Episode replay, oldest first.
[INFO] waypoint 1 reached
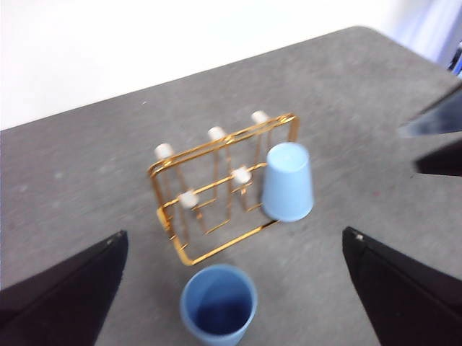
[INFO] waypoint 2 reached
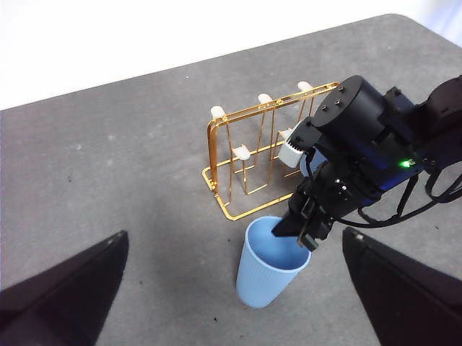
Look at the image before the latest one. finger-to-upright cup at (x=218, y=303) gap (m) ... 0.351
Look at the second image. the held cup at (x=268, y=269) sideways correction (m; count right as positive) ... 0.036
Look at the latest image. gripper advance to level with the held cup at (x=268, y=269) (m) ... 0.190
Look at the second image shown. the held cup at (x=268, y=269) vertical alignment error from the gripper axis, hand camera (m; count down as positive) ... 0.158
